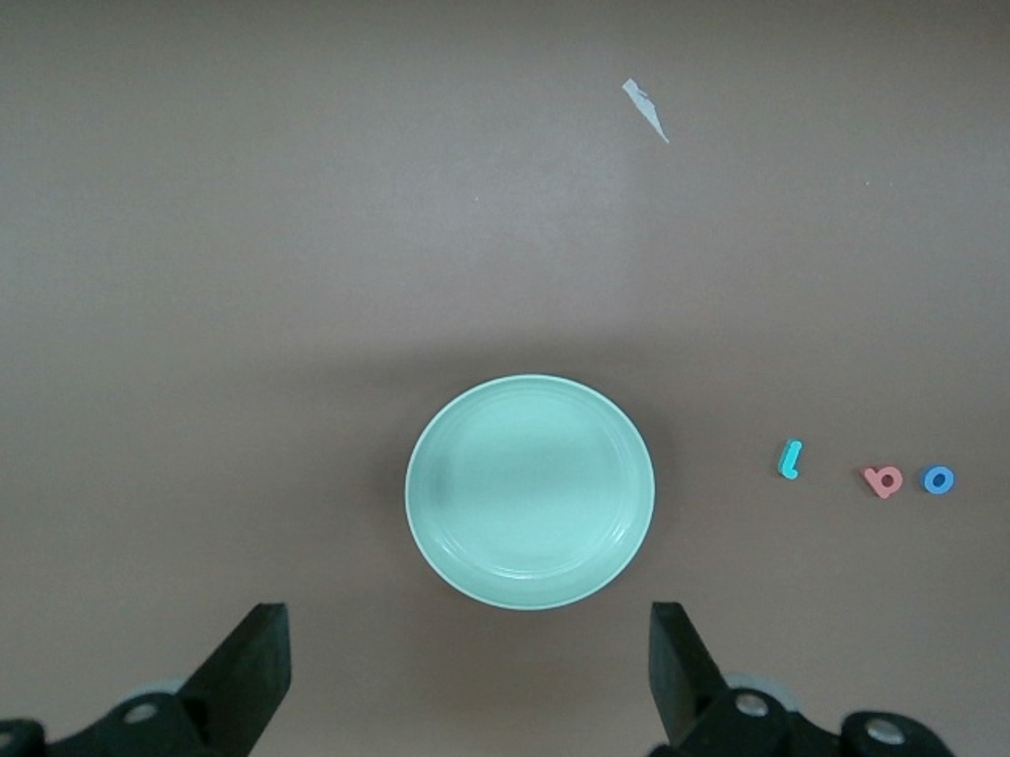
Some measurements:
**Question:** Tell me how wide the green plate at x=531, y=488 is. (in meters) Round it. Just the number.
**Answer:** 0.20

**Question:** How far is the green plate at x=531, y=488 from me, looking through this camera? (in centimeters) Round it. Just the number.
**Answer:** 50

